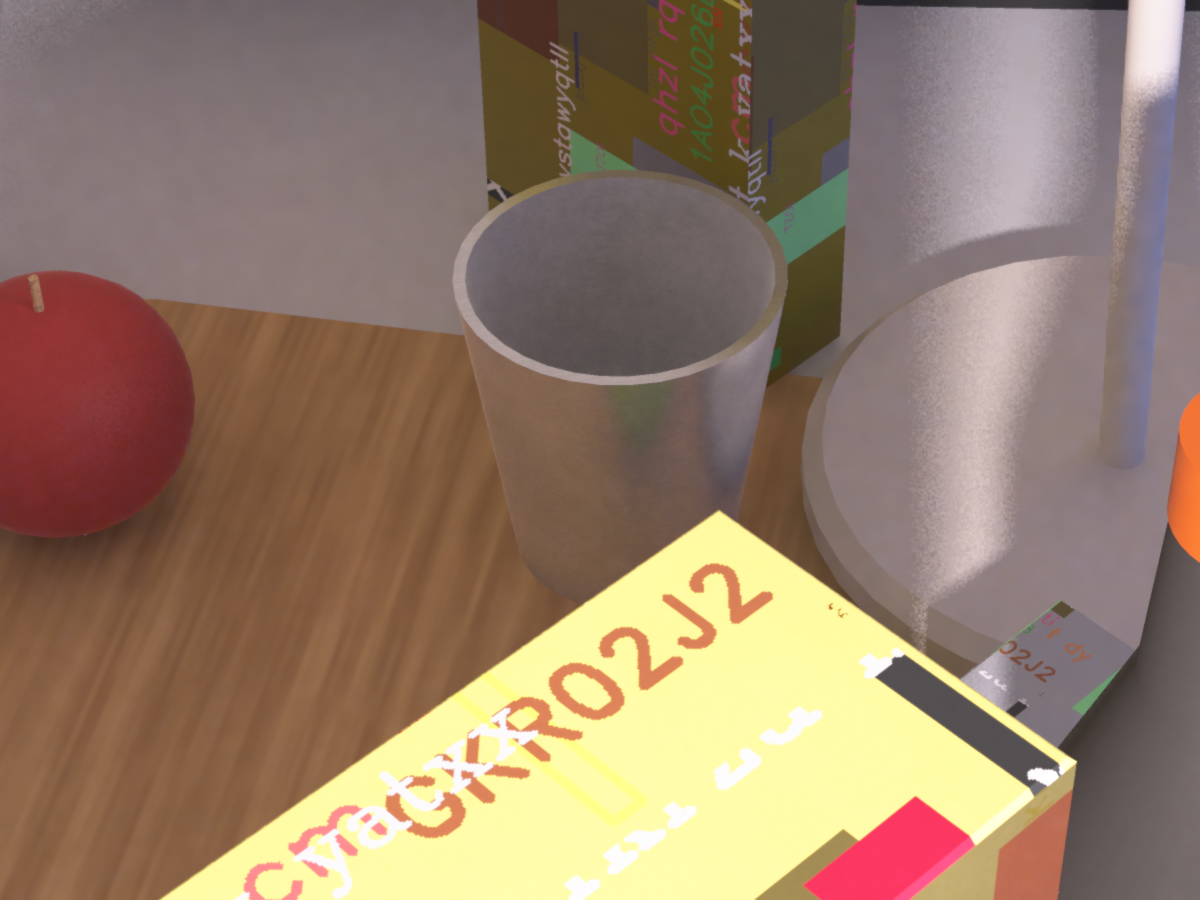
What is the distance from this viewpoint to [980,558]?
0.73 meters

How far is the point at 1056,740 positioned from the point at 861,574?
0.10m

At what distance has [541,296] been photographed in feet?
2.45

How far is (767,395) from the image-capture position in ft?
2.64

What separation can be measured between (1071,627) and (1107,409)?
9.1 centimetres

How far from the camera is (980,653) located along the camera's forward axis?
2.340 ft

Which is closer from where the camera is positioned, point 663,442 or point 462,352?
point 663,442

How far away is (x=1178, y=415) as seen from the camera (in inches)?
30.27

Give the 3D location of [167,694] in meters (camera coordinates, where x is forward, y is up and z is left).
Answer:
(0.728, -0.061, 0.107)

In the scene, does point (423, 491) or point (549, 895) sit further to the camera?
point (423, 491)

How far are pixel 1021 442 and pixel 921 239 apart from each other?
0.11 metres

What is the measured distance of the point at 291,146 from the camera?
891 mm

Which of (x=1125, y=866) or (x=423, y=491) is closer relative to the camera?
(x=1125, y=866)

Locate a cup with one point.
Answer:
(618, 313)

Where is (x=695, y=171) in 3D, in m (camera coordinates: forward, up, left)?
(0.763, 0.072, -0.025)

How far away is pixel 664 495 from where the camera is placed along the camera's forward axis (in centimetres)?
71.2

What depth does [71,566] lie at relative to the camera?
0.76m

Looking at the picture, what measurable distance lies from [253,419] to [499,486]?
73mm
